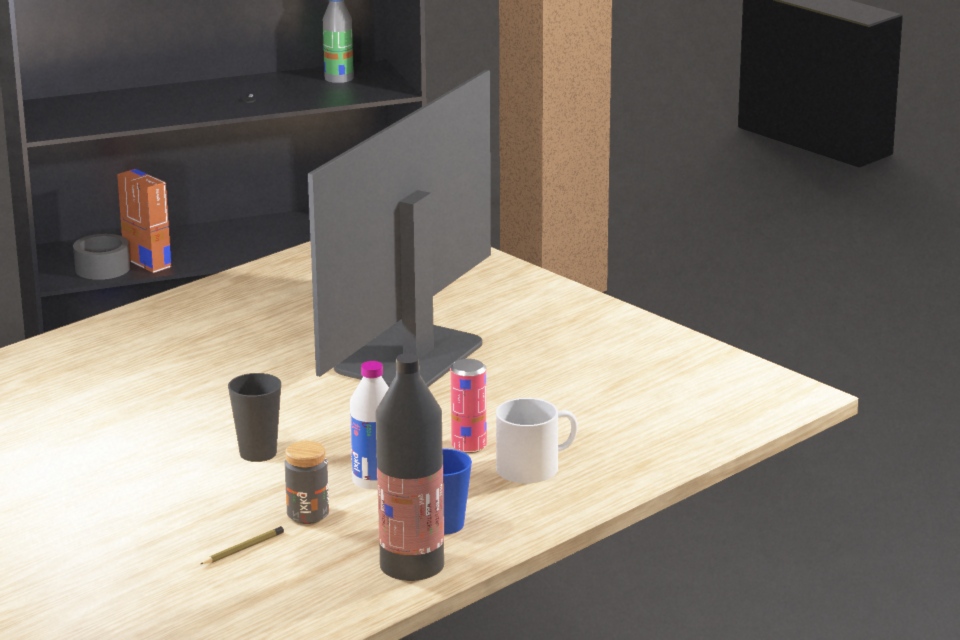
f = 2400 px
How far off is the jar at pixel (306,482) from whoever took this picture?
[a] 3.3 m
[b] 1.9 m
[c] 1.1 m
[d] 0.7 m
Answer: a
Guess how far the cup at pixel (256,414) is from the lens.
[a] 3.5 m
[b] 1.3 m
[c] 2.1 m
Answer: a
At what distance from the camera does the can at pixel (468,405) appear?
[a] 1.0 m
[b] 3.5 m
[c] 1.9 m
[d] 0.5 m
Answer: b
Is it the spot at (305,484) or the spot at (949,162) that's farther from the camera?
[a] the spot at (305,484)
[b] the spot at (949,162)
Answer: b
